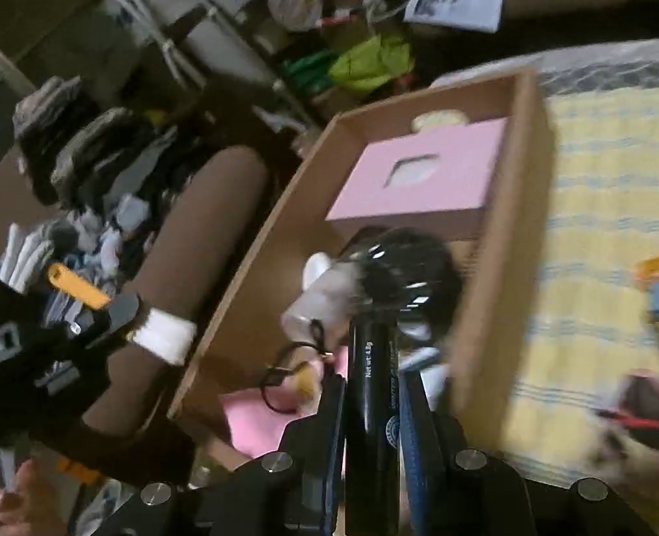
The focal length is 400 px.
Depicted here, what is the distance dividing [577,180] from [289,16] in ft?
5.006

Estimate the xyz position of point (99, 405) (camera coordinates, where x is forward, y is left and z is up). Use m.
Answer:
(0.659, 0.458, -0.262)

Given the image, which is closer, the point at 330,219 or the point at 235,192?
the point at 330,219

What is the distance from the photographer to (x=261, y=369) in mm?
355

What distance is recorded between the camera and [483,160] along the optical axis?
0.314 m

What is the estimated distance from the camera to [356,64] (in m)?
1.193

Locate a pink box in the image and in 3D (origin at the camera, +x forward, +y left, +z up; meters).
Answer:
(419, 178), at (0.364, -0.084, 0.085)

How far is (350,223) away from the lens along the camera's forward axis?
0.392 meters

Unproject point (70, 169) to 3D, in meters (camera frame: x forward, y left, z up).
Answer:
(0.812, 0.642, 0.242)

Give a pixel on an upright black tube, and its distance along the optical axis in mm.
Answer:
(373, 413), 111 mm

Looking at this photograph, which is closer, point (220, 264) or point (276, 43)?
point (220, 264)

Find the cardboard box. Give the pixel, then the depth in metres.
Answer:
[510,250], 0.204 metres

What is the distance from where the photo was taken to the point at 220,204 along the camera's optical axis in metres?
0.844

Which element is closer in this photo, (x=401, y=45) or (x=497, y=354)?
(x=497, y=354)

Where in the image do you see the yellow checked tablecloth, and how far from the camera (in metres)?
(607,211), 0.253 metres

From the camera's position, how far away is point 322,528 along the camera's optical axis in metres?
0.063

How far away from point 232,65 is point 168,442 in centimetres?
138.7

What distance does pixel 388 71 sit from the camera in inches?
46.31

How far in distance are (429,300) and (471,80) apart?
0.694 ft

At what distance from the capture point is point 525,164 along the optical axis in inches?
8.98

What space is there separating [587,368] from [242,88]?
5.310 feet
